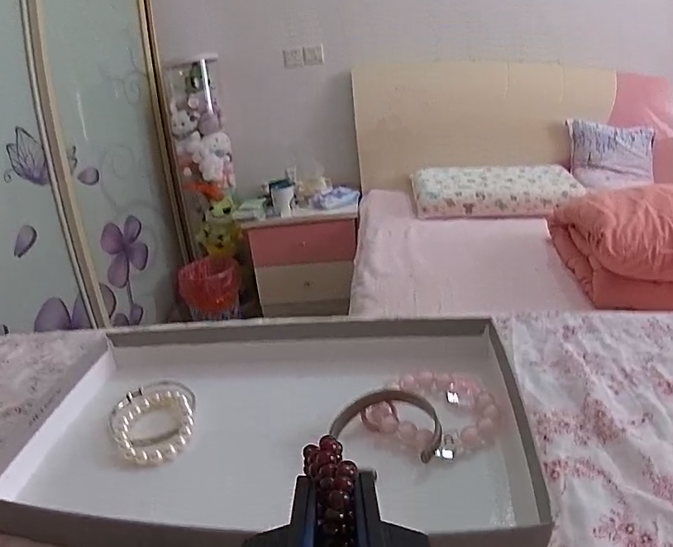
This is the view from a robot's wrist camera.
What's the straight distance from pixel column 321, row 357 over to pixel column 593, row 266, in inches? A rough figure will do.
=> roughly 41 in
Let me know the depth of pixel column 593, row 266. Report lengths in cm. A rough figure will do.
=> It's roughly 119 cm from the lens.
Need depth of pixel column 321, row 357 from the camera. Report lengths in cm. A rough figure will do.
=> Pixel column 321, row 357 sits about 40 cm away.
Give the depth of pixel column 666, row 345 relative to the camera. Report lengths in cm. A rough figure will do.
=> The camera is 37 cm from pixel column 666, row 345.
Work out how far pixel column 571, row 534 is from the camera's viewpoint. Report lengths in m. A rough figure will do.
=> 0.21 m.
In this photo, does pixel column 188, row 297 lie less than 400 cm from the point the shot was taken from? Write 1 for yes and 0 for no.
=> 1
